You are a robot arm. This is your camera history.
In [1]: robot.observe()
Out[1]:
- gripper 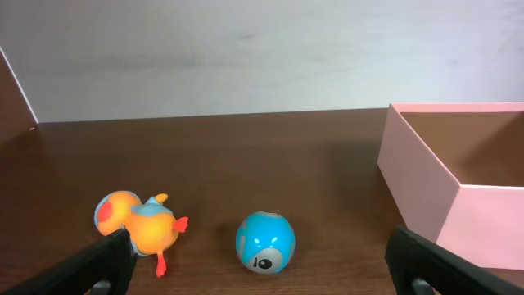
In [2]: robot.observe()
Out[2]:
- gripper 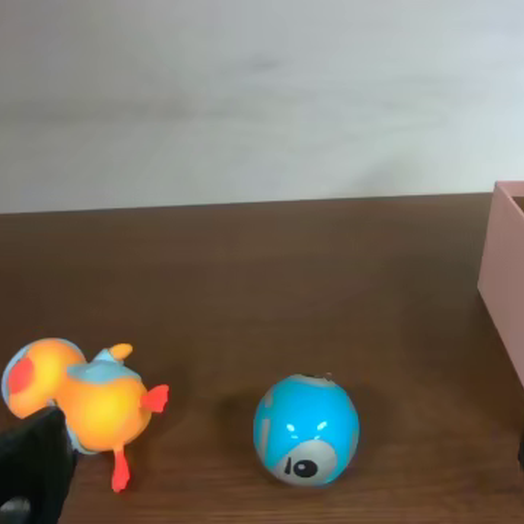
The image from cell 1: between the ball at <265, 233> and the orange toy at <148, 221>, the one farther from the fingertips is the orange toy.
